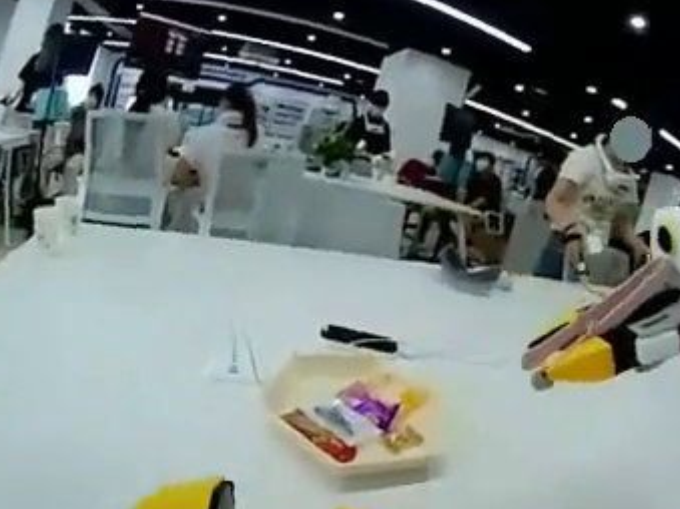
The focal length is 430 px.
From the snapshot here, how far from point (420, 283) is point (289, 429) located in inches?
28.21

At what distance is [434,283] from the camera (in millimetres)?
1090

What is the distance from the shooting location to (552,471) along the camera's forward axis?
38.4 cm

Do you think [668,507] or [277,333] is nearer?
[668,507]

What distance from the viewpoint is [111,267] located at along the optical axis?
0.824 metres

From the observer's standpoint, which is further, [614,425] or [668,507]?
[614,425]

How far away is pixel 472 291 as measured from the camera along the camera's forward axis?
107.6 cm

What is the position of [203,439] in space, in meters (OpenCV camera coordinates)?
(-0.152, 0.182, 0.395)

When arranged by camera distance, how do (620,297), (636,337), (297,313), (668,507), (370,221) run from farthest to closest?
1. (370,221)
2. (297,313)
3. (668,507)
4. (620,297)
5. (636,337)

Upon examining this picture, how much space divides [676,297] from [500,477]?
0.267 metres

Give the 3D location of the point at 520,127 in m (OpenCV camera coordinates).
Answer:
(2.325, -1.757, 5.147)

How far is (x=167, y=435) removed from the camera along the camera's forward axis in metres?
0.388

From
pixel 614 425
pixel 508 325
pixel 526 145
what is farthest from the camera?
pixel 526 145

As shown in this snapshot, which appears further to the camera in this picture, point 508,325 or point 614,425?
point 508,325

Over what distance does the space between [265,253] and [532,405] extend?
78.2 cm

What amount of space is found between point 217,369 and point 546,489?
42.4 cm

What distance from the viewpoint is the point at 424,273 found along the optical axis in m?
1.181

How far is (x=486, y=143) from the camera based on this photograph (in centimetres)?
525.1

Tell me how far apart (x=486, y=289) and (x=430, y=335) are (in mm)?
445

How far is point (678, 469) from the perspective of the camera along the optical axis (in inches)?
14.19

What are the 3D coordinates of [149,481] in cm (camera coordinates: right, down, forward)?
(-19.0, 19.4, 32.0)

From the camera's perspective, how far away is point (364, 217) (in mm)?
1288

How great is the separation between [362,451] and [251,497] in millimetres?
123
